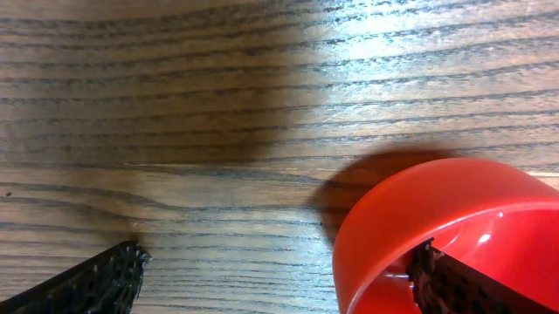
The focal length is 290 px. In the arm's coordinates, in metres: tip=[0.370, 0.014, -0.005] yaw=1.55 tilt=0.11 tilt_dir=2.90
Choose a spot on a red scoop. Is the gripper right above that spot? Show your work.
Red scoop: at (436, 219)
Where the gripper would land: (277, 252)
Offset right in the picture: about 0.036 m
Offset up in the picture: about 0.029 m
Picture right, in the arm's axes = (cos(yaw), sin(yaw)) = (cos(1.55), sin(1.55)) = (0.021, 1.000)
Picture up, in the arm's axes = (-sin(yaw), cos(yaw)) = (-1.000, 0.021)
Move = offset right * picture right + offset up * picture up = 0.036 * (0.021, 1.000) + 0.029 * (-1.000, 0.021) = (-0.028, 0.037) m
New position = tip + move = (0.370, 0.014) + (-0.028, 0.037) = (0.342, 0.051) m
Distance to move = sqrt((-0.028)^2 + 0.037^2) = 0.046 m
Lined up (within 0.02 m)? 0.046 >= 0.02, so no
